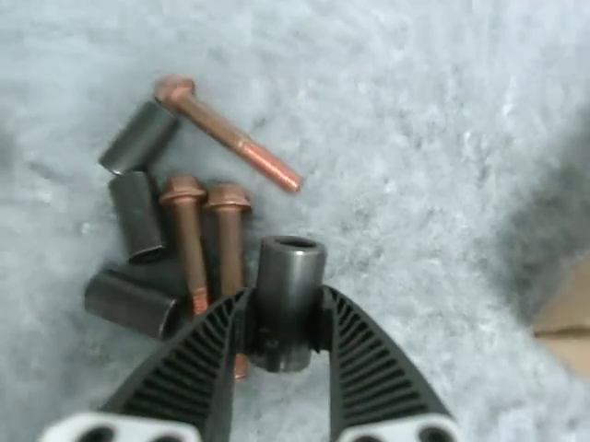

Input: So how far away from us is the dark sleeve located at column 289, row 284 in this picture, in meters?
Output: About 0.114 m
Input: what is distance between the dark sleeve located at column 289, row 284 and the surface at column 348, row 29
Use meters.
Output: About 0.136 m
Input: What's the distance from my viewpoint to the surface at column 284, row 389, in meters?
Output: About 0.150 m
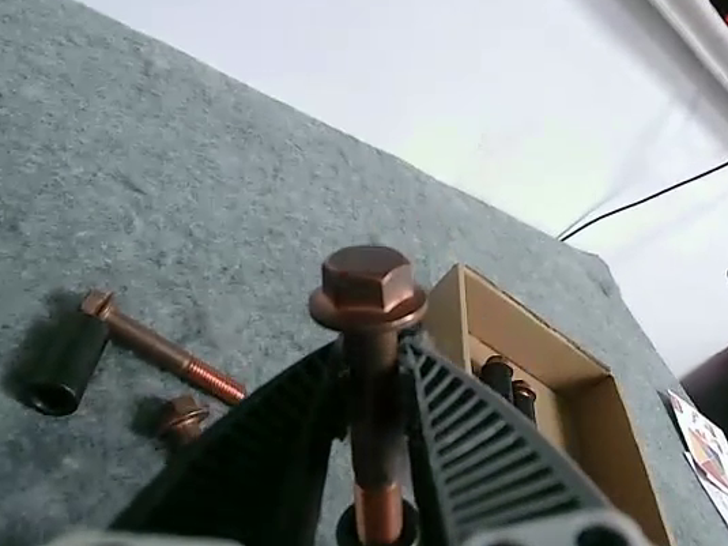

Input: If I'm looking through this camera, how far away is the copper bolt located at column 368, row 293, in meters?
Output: About 0.109 m
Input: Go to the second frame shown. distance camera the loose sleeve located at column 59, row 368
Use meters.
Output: About 0.208 m
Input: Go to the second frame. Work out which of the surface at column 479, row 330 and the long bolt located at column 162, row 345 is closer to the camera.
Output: The long bolt located at column 162, row 345
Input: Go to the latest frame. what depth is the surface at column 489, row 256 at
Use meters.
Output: About 0.568 m
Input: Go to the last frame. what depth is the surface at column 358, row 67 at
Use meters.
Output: About 0.502 m
